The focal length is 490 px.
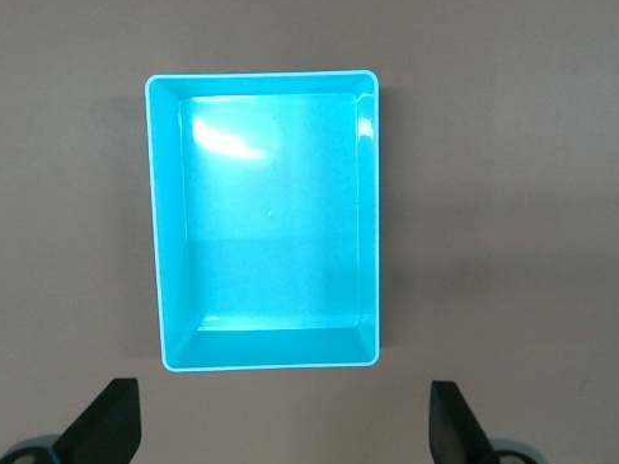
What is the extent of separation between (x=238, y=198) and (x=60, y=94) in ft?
0.821

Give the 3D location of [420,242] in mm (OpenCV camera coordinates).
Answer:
(143, 13, 635)

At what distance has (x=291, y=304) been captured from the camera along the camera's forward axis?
0.645m

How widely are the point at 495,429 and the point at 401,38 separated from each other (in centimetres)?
53.4

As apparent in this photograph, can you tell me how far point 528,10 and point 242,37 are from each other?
1.160 ft

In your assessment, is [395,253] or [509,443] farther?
[509,443]

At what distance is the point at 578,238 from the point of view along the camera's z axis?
2.097ft

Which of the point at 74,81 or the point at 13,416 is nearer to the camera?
the point at 74,81

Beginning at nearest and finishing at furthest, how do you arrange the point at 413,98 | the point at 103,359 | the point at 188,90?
the point at 188,90, the point at 413,98, the point at 103,359

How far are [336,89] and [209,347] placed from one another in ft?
1.132

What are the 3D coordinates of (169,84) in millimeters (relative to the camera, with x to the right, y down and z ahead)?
(-152, -160, 533)

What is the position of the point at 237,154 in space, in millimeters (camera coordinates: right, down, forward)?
(-90, -97, 614)

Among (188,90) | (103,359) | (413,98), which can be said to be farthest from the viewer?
(103,359)

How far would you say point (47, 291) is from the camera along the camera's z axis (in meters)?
0.634

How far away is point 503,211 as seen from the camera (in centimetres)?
63.2

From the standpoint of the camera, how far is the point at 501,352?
26.00 inches

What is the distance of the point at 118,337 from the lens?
2.117 ft

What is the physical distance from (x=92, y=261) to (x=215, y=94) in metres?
0.263

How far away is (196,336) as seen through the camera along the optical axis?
2.073 feet

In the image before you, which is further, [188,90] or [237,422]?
[237,422]

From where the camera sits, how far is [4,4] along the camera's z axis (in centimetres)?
58.2

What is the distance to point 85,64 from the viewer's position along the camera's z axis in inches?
23.40

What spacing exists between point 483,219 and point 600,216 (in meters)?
0.156
